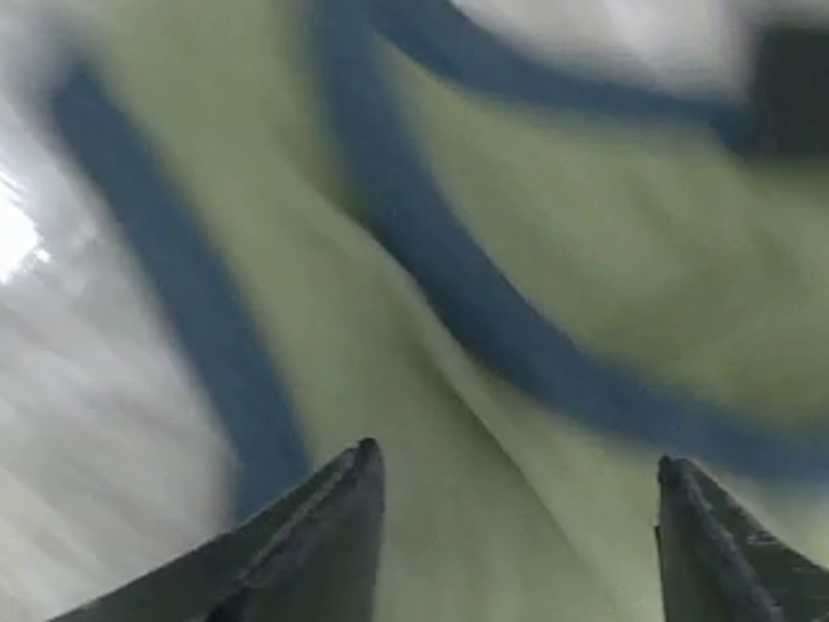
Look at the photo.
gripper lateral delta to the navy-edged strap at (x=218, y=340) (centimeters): 7 to the left
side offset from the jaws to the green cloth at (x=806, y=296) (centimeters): 7 to the right
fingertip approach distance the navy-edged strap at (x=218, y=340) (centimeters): 6
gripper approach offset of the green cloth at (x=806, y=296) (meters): 0.09
